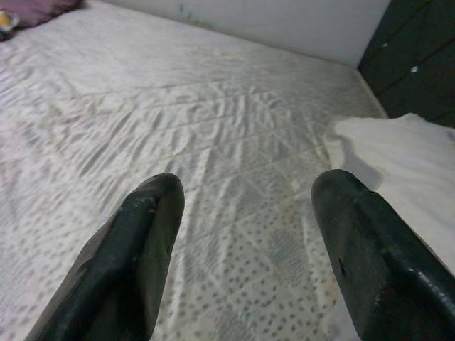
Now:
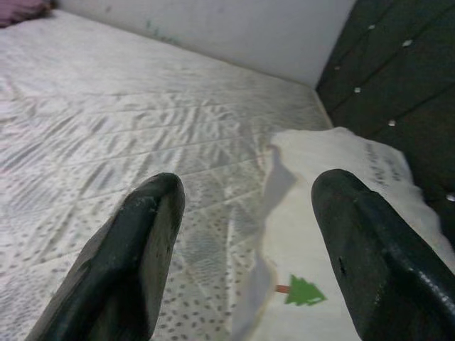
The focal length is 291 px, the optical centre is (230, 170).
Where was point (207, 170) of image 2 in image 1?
[271, 164]
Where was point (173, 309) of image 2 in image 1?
[271, 312]
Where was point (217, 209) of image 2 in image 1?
[289, 204]
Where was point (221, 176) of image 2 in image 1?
[285, 169]
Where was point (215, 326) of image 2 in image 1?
[312, 328]
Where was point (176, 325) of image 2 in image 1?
[278, 329]
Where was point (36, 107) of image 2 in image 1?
[95, 105]
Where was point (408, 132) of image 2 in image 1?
out of view
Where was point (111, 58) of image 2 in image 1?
[152, 47]
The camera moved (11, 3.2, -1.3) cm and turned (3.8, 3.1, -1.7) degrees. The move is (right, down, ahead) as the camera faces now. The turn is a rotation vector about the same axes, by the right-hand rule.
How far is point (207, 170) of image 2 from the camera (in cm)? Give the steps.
Match in image 1: (271, 164)
Lens distortion: small
Corrected for the turn = (271, 164) rotated by (-3.8, -3.1, 1.7) degrees = (255, 184)
Disparity in x = 255 − 207 = 48 px
Pixels from centre = 255 − 230 = 25 px
Depth = (focal length × move right − pixels from centre × move ahead) ÷ disparity = (291 × 11 − 25 × (-1.3)) ÷ 48 = (3201 − (-32.5)) ÷ 48 = 3233.5 ÷ 48 = 67.4 cm
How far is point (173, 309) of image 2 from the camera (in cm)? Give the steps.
Match in image 1: (271, 312)
Lens distortion: small
Corrected for the turn = (271, 312) rotated by (-3.8, -3.1, 1.7) degrees = (252, 337)
Disparity in x = 252 − 173 = 79 px
Pixels from centre = 252 − 230 = 22 px
Depth = (focal length × move right − pixels from centre × move ahead) ÷ disparity = (291 × 11 − 22 × (-1.3)) ÷ 79 = (3201 − (-28.6)) ÷ 79 = 3229.6 ÷ 79 = 40.9 cm
